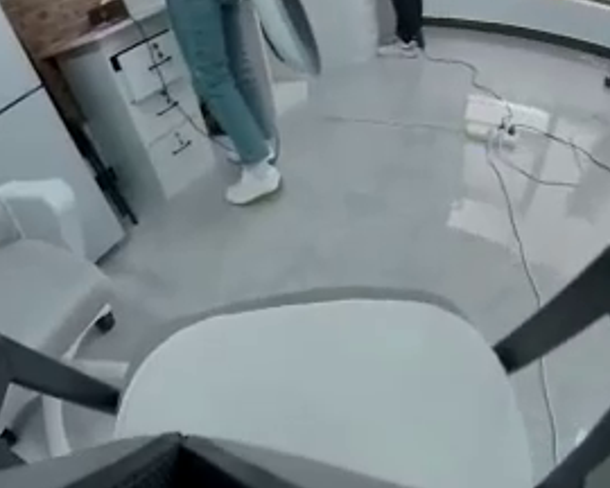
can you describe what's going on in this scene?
it's an indoor room with a shiny grey floor, pale chairs and a white drawer unit off to the left. a couple of people are standing around with only their lower bodies in view, and some cords run across the floor.

Is the spot at (141, 62) less than 56 centimetres out from the lens? (yes/no)
No.

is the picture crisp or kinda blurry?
a bit soft and blurry

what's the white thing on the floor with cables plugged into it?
a power strip

is the camera less than 100 centimetres away from the point at (380, 48)
(yes/no)
No.

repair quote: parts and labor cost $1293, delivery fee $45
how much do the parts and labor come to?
parts and labor come to $1293.

